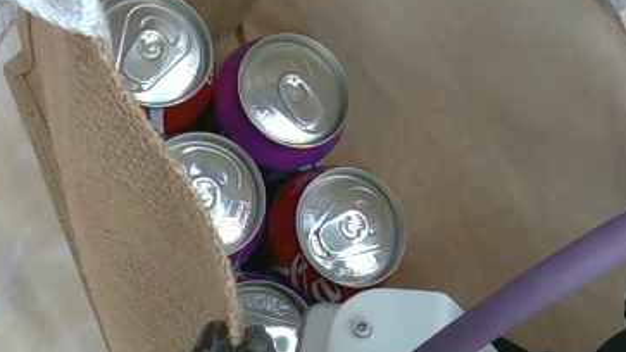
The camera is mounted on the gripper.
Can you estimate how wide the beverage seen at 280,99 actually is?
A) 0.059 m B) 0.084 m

A

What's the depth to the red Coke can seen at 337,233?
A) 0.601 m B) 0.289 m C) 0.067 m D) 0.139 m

B

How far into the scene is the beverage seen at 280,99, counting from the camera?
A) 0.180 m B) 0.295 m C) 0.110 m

B

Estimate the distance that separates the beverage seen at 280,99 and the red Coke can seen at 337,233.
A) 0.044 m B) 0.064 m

B

